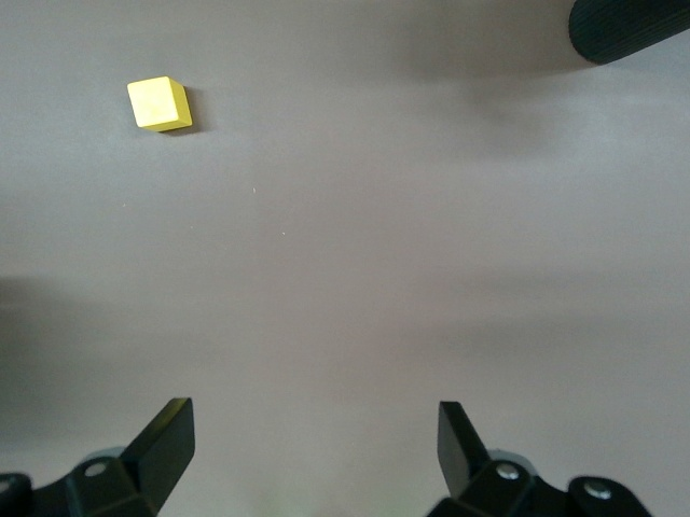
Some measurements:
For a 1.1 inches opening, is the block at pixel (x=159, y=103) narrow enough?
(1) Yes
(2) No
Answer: (2) No
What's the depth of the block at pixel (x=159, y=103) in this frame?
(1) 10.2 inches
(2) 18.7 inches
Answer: (2) 18.7 inches
